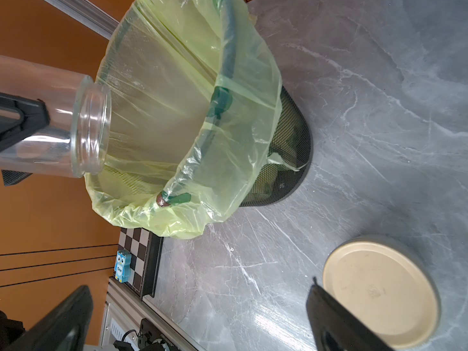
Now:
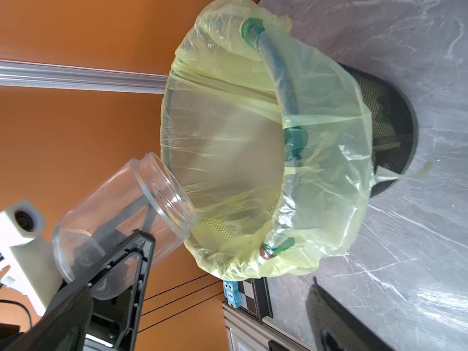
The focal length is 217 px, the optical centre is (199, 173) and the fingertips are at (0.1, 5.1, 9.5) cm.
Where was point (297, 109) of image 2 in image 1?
[232, 75]
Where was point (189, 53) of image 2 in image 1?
out of view
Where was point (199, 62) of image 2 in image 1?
[165, 7]
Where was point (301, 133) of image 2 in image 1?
[227, 96]
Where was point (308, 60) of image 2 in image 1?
[255, 47]
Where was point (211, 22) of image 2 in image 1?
out of view
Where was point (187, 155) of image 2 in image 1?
[120, 101]
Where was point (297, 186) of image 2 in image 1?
[208, 142]
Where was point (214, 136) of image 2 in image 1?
[154, 95]
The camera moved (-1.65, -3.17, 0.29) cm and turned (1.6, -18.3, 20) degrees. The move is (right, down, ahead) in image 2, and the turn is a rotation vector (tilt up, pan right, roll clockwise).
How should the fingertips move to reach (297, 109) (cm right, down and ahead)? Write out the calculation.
Same point in image 1: (232, 75)
Lens distortion: small
Without the rotation = (232, 75) rotated by (-1.6, 18.3, -20) degrees = (268, 57)
Shift in y = 57 - 109 = -52 px
Pixels from centre = 57 - 173 = -116 px
Depth = (focal length × move down - pixels from centre × move ahead) / shift = (217 × (-3.17) - (-116) × 0.29) / (-52) = (-687.89 - (-33.64)) / (-52) = -654.25 / (-52) = 12.6 cm
Right of the camera ≈ 5.7 cm
Down from the camera ≈ -3.5 cm
From the fingertips = (right, down, depth) - fingertips = (5.7, -3.5, 12.6) - (0.1, 5.1, 9.5) = (5.6, -8.6, 3.1) cm
Between the fingers? no
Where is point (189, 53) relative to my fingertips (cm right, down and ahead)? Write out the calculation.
Same point in image 1: out of view, so can't triangulate
Depth ≈ 24.6 cm
Right of the camera ≈ -1.1 cm
Down from the camera ≈ -12.7 cm
From the fingertips = (right, down, depth) - fingertips = (-1.1, -12.7, 24.6) - (0.1, 5.1, 9.5) = (-1.2, -17.8, 15.1) cm
Between the fingers? no
